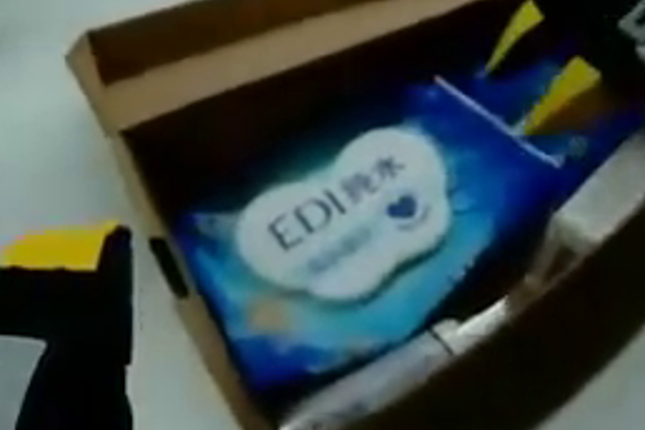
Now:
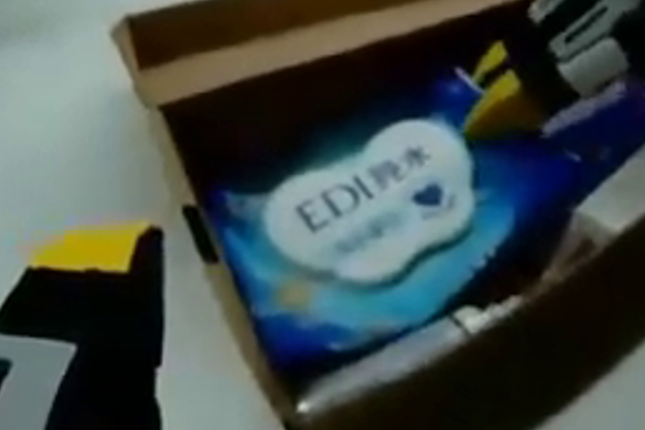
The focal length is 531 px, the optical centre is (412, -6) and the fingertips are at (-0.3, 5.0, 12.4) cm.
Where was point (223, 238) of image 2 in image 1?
[193, 262]
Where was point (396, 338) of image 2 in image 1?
[375, 357]
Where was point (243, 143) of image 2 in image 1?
[215, 157]
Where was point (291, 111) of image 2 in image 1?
[259, 124]
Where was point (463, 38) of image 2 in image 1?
[437, 38]
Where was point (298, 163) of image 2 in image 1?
[270, 178]
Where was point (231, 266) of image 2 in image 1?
[202, 290]
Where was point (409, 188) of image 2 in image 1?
[383, 200]
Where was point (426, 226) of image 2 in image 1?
[401, 239]
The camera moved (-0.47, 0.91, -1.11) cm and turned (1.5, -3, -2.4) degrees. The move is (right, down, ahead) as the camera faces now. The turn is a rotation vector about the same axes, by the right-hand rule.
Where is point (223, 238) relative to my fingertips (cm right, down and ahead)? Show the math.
In image 1: (193, 262)
Lens distortion: too large to triangulate
Depth: about 22.1 cm
Right of the camera: about -8.9 cm
Down from the camera: about 11.5 cm
Offset = (right, down, depth) - fingertips = (-8.9, 11.5, 22.1) - (-0.3, 5.0, 12.4) = (-8.6, 6.5, 9.7) cm
If I closed now, would that point be between the fingertips? no
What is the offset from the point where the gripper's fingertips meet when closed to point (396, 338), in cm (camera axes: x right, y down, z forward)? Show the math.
In image 1: (375, 357)
Lens distortion: too large to triangulate
Depth: about 19.0 cm
Right of the camera: about -0.7 cm
Down from the camera: about 14.5 cm
Offset = (right, down, depth) - fingertips = (-0.7, 14.5, 19.0) - (-0.3, 5.0, 12.4) = (-0.4, 9.5, 6.6) cm
If I closed now, would that point be between the fingertips? no
